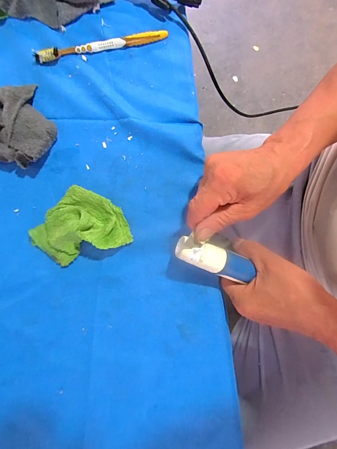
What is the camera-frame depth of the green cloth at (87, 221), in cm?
30.3
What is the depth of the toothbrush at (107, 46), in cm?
37.2
